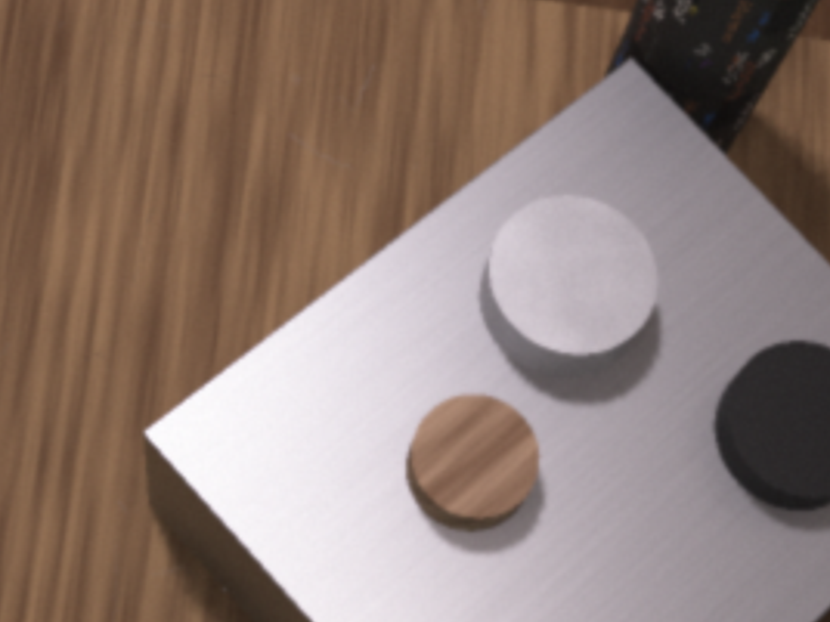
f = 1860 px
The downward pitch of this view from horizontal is 67 deg.
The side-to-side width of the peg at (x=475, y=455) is 37 mm.
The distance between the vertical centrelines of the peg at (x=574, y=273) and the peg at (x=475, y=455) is 63 mm.
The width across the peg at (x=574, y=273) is 51 mm.
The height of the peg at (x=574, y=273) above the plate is 21 mm.
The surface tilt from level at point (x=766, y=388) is 0 deg.
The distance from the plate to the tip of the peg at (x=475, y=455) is 15 mm.
